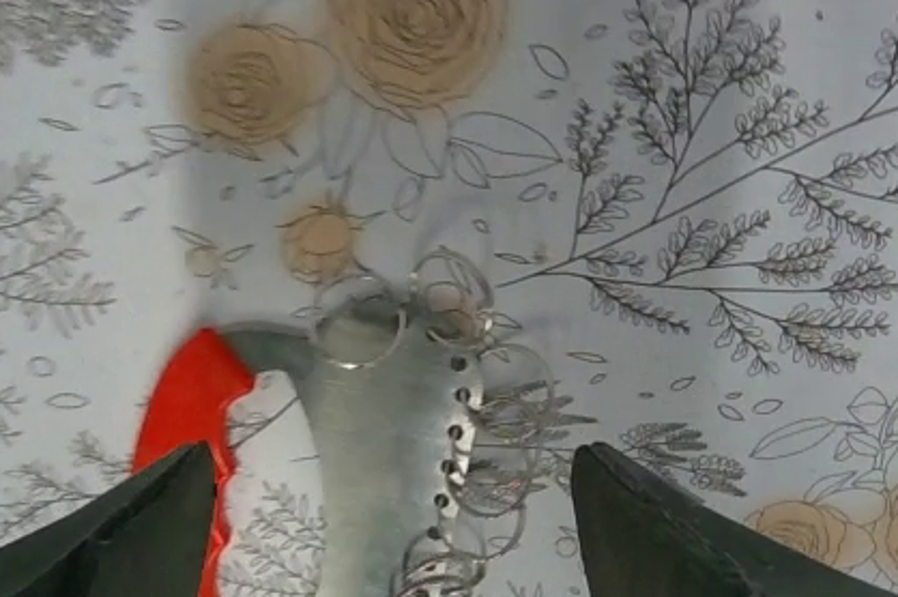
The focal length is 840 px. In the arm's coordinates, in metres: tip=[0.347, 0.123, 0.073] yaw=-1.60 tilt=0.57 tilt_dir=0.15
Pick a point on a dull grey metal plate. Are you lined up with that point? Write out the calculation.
Dull grey metal plate: at (383, 419)
Going straight down, the gripper lands at: (427, 353)
Gap right in the picture ≈ -0.011 m
Gap up in the picture ≈ -0.018 m
Picture right, in the arm's axes = (cos(yaw), sin(yaw)) = (cos(-1.60), sin(-1.60)) = (-0.029, -1.000)
Picture up, in the arm's axes = (-sin(yaw), cos(yaw)) = (1.000, -0.029)
Move = gap right * picture right + gap up * picture up = -0.011 * (-0.029, -1.000) + (-0.018) * (1.000, -0.029) = (-0.018, 0.012) m
Target = tip + move = (0.347, 0.123) + (-0.018, 0.012) = (0.329, 0.135) m
Distance to move = sqrt((-0.018)^2 + 0.012^2) = 0.022 m
Lined up (within 0.02 m)? 0.022 >= 0.02, so no
